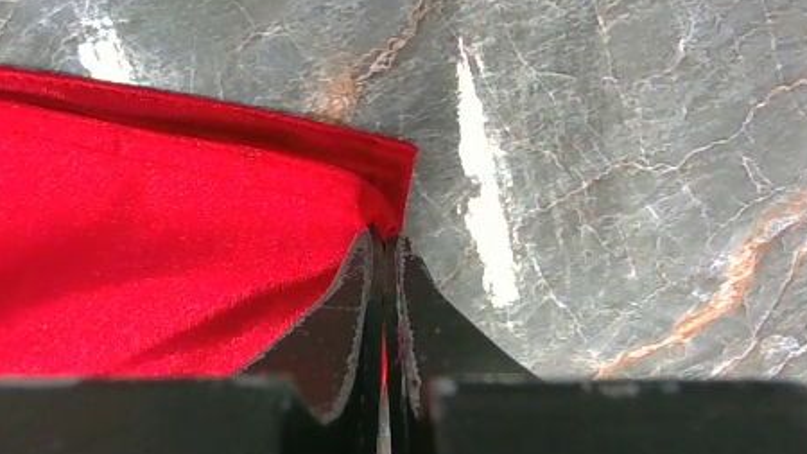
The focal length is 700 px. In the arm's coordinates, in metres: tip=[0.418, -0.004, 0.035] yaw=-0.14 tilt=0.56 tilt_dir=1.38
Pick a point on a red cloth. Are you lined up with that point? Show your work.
Red cloth: at (29, 223)
Where the gripper would land: (383, 215)
Gap right in the picture: about -0.083 m
Gap up in the picture: about 0.000 m
Picture right, in the arm's axes = (cos(yaw), sin(yaw)) = (cos(-0.14), sin(-0.14)) = (0.990, -0.140)
Picture up, in the arm's axes = (-sin(yaw), cos(yaw)) = (0.140, 0.990)
Move = gap right * picture right + gap up * picture up = -0.083 * (0.990, -0.140) + 0.000 * (0.140, 0.990) = (-0.082, 0.012) m
Goal = tip + move = (0.418, -0.004) + (-0.082, 0.012) = (0.336, 0.008) m
Distance to move = sqrt((-0.082)^2 + 0.012^2) = 0.083 m
Lined up (within 0.02 m)? 0.083 >= 0.02, so no
